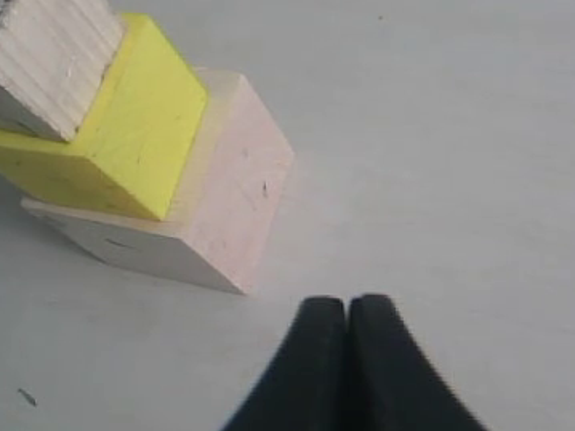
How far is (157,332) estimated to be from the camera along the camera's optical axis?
0.403 meters

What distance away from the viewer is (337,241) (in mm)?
392

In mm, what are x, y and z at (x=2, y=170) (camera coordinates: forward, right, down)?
(317, -111, -18)

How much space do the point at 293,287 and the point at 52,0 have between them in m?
0.189

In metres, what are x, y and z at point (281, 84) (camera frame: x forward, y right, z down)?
(0.438, -0.004, -0.073)

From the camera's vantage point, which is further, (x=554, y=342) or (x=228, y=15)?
(x=228, y=15)

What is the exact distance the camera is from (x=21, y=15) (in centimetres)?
24.2

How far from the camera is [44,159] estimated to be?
28.8cm

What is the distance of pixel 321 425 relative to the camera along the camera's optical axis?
0.276 ft

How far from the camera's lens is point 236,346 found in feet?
1.271

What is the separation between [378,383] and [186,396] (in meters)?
0.307

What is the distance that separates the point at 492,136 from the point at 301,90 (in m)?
0.109

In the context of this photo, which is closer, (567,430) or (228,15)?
(567,430)

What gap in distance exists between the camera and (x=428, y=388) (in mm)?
90

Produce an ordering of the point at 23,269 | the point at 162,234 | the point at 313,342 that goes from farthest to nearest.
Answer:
the point at 23,269, the point at 162,234, the point at 313,342

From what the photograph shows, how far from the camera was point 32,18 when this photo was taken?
246 mm

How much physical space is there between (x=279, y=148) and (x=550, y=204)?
13.4 centimetres

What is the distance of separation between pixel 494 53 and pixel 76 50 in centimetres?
22.9

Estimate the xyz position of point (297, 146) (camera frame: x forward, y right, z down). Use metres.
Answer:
(0.419, 0.005, -0.037)

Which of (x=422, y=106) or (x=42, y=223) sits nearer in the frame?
(x=422, y=106)

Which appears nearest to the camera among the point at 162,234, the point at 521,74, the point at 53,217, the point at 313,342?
the point at 313,342

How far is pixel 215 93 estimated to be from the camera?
34.2cm

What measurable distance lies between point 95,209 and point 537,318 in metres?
0.196
